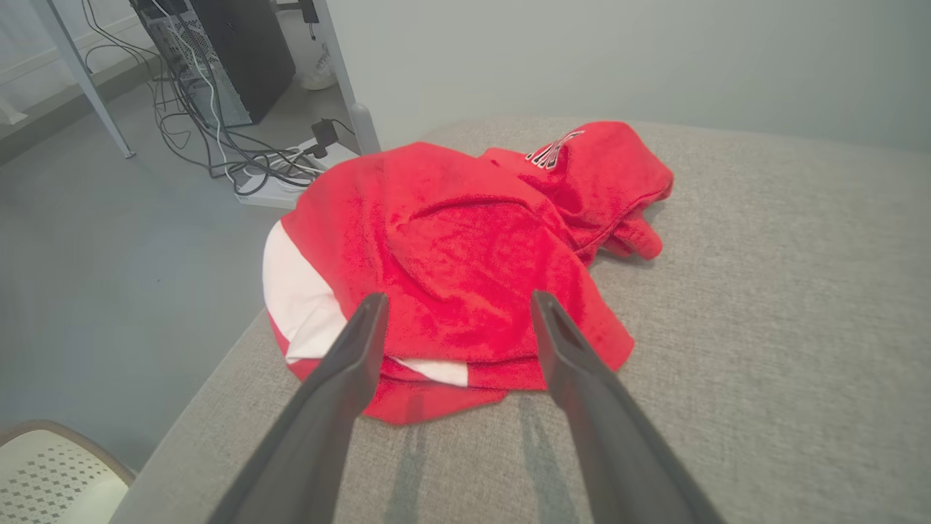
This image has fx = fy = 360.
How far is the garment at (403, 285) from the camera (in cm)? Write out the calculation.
Physical span ≈ 21.6 cm
Endpoints: (271, 319), (647, 224)
Span in pixels = √((647 − 271)² + (319 − 224)²) = 388 px
Depth = focal length × physical span / span in pixels = 360 × 21.6 / 388 = 20.0 cm
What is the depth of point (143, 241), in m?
0.954
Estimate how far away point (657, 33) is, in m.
0.465
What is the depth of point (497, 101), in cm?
60.9
